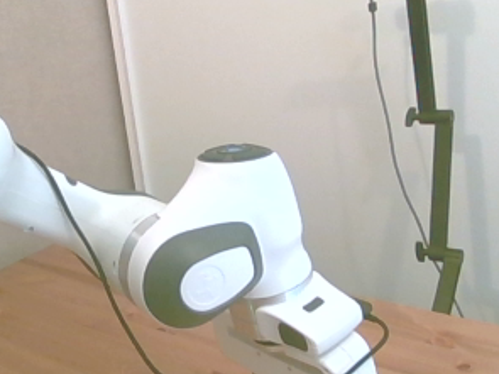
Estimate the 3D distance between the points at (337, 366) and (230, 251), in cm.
13.9
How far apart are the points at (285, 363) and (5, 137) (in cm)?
35.0
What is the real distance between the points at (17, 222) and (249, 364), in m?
0.291
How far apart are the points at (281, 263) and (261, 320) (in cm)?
5.7
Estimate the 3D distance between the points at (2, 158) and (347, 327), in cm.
32.5
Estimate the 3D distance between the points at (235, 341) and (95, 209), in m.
0.214
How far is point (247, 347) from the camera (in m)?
0.688
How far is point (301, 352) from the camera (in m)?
0.591
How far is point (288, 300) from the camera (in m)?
0.598
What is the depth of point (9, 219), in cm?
57.7
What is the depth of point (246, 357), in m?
0.699
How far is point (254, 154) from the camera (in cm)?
57.3
